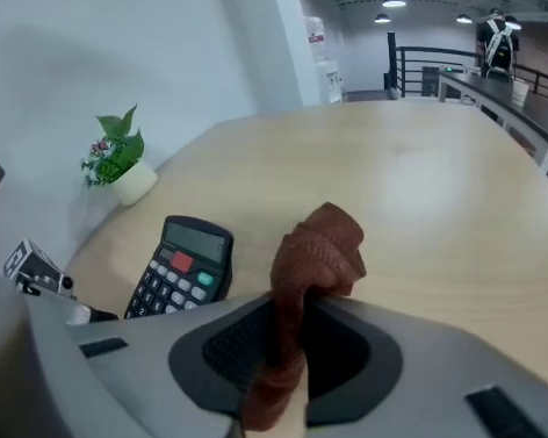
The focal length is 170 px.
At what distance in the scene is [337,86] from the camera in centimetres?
143.8

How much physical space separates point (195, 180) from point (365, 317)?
0.390 metres

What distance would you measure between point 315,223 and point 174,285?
15.0cm

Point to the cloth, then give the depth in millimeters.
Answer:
[318,251], 94 millimeters

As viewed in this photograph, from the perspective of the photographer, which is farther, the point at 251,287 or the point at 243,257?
the point at 243,257

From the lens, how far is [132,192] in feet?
1.263

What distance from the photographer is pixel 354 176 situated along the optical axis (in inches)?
8.96

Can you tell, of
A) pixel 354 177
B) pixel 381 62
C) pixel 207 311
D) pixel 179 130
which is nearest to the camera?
pixel 207 311

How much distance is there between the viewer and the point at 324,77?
4.205 feet

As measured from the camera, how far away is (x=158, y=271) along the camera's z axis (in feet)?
0.579

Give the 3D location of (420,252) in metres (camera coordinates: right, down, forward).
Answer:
(0.138, 0.035, 0.133)

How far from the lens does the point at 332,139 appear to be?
31.3 centimetres

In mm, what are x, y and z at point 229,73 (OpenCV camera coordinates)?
(-253, -745, 729)

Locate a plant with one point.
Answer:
(120, 164)

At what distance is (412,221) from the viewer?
15.5 cm

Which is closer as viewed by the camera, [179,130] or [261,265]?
[261,265]

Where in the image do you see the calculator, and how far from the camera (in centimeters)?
(184, 265), 16.8 centimeters

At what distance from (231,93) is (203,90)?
18.8cm

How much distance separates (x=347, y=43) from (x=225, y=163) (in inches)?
203.69

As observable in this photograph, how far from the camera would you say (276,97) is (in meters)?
0.970
